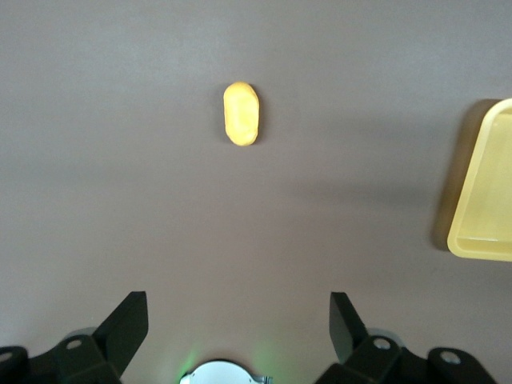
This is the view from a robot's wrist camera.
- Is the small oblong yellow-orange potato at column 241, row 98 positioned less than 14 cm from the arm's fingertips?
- No
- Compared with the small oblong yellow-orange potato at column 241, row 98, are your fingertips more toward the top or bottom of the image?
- Bottom
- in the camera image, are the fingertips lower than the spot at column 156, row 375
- No
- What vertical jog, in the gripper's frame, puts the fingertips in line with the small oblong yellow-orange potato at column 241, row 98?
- Up by 17.6 cm
